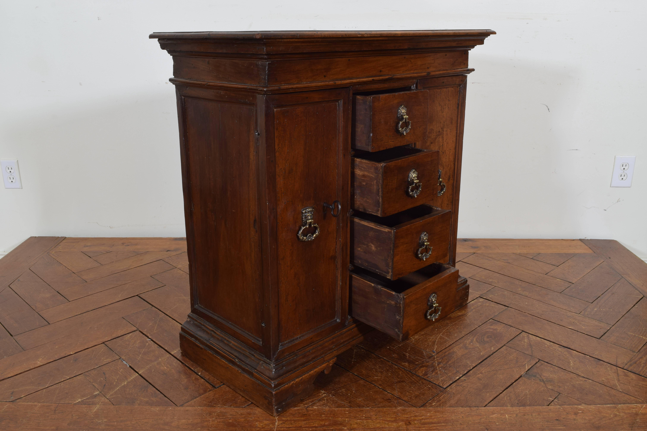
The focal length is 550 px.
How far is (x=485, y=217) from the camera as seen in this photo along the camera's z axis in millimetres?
2424

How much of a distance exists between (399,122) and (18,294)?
1.43 m

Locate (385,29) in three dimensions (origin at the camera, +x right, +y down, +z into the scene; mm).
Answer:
(255, -762, 2230)

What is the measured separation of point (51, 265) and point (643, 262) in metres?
2.30

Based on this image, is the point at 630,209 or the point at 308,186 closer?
the point at 308,186

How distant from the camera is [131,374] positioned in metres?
1.42

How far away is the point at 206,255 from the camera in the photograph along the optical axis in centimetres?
140

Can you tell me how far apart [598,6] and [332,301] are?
1.67m

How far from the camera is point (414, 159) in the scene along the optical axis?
1.33 meters

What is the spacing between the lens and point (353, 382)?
1.39 meters

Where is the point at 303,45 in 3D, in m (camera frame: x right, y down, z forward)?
(-0.04, -0.34, 1.09)

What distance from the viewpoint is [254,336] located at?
4.32ft

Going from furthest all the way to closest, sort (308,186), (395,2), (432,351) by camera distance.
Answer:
(395,2)
(432,351)
(308,186)

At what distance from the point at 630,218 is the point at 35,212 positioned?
2610mm

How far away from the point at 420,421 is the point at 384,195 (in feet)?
1.73

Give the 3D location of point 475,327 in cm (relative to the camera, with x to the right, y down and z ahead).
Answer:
(47, 34, 167)

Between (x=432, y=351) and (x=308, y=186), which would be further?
(x=432, y=351)

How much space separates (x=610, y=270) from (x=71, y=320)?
6.29 ft

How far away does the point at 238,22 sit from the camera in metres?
2.16

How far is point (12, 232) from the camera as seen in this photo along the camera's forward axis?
2.41 m

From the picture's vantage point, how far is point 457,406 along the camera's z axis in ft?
4.25

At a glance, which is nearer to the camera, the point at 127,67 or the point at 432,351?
the point at 432,351

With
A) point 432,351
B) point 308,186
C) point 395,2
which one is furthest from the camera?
point 395,2
